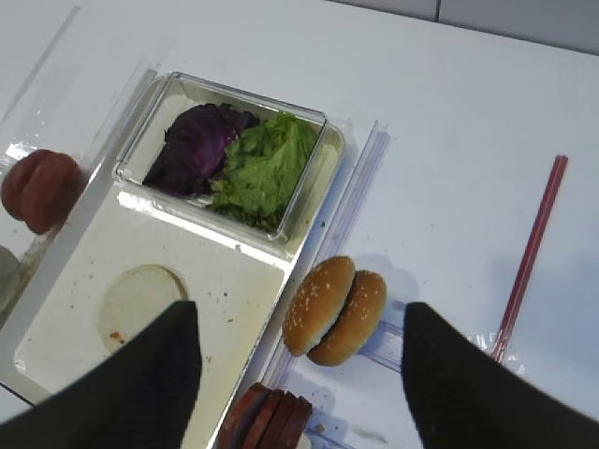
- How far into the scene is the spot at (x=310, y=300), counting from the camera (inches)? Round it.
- 14 in
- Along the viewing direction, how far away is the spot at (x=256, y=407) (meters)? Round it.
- 0.36 m
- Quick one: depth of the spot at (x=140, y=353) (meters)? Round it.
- 0.09 m
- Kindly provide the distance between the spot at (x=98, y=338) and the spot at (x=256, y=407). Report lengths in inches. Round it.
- 8 in
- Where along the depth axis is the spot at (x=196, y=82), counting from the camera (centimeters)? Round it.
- 52 cm
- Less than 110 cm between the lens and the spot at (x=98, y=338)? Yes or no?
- yes
